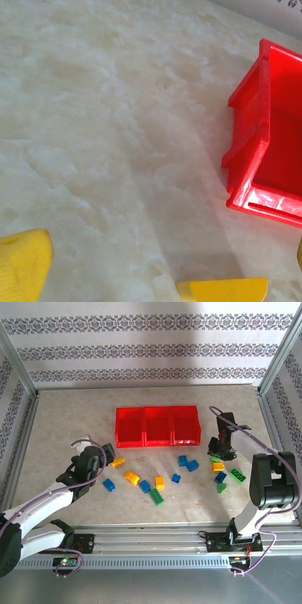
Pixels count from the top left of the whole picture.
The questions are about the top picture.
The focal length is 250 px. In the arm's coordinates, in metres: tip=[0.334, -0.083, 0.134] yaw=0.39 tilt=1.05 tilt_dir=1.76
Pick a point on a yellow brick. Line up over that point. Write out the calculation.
Yellow brick: at (223, 290)
Where the gripper would land: (125, 275)
Error right in the picture ≈ 0.065 m
Error up in the picture ≈ -0.010 m
Picture right, in the arm's axes = (cos(yaw), sin(yaw)) = (cos(0.39), sin(0.39)) = (0.925, 0.380)
Picture up, in the arm's axes = (-sin(yaw), cos(yaw)) = (-0.380, 0.925)
Move = error right · picture right + error up · picture up = 0.065 · (0.925, 0.380) + (-0.010) · (-0.380, 0.925) = (0.064, 0.015) m
New position = tip + move = (0.334, -0.083) + (0.064, 0.015) = (0.398, -0.068) m
Length of the move = √(0.064² + 0.015²) = 0.066 m
Already lined up (within 0.02 m)? 0.066 ≥ 0.02, so no
